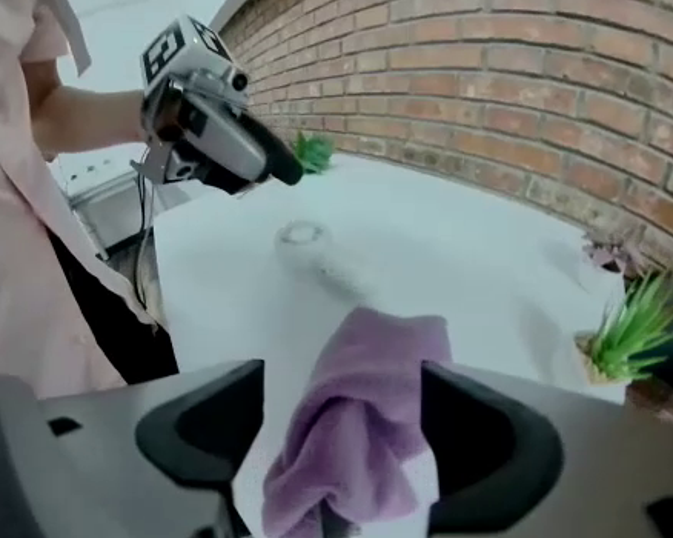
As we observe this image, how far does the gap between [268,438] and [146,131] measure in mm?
271

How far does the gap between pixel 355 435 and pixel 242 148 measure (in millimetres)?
186

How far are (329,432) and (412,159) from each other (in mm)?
610

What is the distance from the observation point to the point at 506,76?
0.283 m

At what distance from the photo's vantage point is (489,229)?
0.331 m

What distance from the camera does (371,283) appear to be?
26.8 centimetres

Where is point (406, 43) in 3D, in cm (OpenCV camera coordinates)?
(16.1, -51.3, 37.8)

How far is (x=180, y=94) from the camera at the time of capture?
0.132 m

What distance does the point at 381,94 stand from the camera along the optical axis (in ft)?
1.663

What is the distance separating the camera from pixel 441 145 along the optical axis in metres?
0.466

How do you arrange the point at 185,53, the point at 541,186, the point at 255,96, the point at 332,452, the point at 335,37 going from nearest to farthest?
the point at 332,452, the point at 185,53, the point at 541,186, the point at 335,37, the point at 255,96

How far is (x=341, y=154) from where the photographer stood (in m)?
0.731

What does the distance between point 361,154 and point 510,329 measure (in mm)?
643

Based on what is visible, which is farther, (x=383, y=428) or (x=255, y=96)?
(x=255, y=96)

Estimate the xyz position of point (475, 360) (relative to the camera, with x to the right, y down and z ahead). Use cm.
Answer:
(12.1, 8.3, 18.1)

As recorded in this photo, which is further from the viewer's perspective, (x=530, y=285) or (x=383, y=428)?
(x=530, y=285)

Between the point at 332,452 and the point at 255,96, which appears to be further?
the point at 255,96

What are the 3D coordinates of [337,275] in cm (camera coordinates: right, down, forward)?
(0.1, 0.9, 28.2)

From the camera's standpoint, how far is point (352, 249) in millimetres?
321

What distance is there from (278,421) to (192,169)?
0.245 meters

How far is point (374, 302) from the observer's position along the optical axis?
0.809 feet

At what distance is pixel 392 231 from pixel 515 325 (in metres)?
0.212

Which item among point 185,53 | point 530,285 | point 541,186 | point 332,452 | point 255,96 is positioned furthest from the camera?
point 255,96
